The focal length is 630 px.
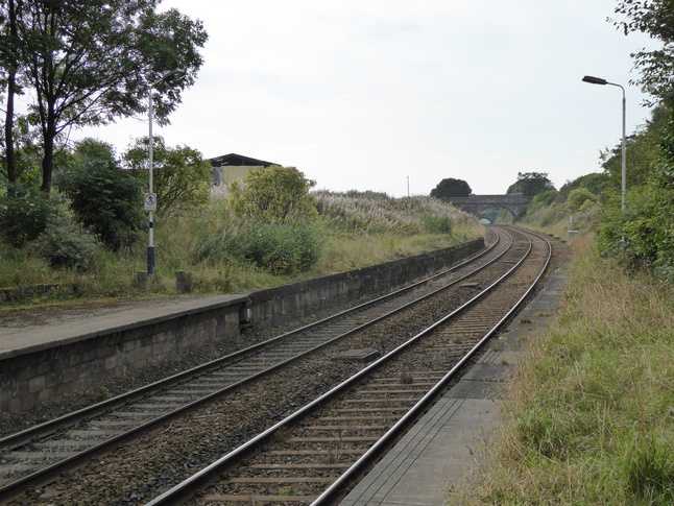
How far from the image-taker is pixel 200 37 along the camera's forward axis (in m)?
20.3

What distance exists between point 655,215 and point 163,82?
14.8 meters

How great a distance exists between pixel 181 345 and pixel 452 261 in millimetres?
22577

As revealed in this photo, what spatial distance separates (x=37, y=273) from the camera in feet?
45.7

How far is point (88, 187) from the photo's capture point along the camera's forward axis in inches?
667

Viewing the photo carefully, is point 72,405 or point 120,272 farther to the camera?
point 120,272

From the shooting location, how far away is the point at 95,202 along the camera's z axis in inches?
670

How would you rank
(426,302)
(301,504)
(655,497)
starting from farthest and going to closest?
(426,302) → (301,504) → (655,497)

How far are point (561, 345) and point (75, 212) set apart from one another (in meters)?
13.5

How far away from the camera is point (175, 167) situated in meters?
19.8

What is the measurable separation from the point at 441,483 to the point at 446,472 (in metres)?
0.22

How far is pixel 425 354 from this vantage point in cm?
1138

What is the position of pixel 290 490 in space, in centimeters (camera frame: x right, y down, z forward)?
(-41, 209, 552)

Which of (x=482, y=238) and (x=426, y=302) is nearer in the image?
(x=426, y=302)

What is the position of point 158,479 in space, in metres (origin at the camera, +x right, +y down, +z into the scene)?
(-1.70, 2.15, 5.96)

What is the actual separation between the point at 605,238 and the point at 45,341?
16.6 m

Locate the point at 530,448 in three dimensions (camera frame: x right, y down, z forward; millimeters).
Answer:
(1552, 1564, 5023)

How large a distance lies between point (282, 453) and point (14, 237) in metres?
11.9

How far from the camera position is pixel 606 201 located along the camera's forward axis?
3081cm

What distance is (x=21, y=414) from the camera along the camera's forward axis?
8.20 meters

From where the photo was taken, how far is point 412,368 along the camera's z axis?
10.2 meters

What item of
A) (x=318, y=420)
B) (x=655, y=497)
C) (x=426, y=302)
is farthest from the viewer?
(x=426, y=302)

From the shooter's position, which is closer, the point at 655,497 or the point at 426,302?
the point at 655,497
